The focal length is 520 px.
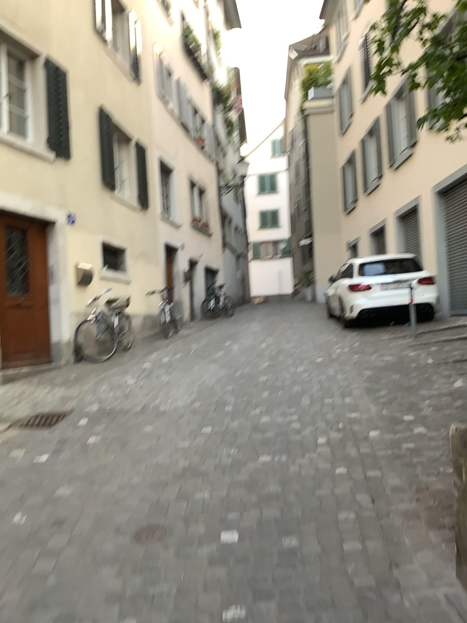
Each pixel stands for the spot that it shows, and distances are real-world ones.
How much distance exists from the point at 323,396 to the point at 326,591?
2.92 metres

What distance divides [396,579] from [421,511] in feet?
1.96

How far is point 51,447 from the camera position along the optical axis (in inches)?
161

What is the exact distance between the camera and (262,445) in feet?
12.5

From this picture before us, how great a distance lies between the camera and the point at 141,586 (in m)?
2.23

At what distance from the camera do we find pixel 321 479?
313cm

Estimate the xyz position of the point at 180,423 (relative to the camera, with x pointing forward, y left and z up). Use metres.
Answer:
(4.48, 0.47, -0.98)

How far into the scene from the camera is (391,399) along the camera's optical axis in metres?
4.63

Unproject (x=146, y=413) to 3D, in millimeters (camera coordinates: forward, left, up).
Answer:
(4855, 826, -971)

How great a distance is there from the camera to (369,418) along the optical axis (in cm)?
418

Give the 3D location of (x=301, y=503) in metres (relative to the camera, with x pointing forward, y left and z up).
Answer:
(2.84, -0.37, -1.06)

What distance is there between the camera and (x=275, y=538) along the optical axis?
2.52m

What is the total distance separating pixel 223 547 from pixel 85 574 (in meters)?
0.64

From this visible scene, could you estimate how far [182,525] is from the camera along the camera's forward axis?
2719 mm

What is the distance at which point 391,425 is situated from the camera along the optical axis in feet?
13.0

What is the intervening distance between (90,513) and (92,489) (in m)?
0.33
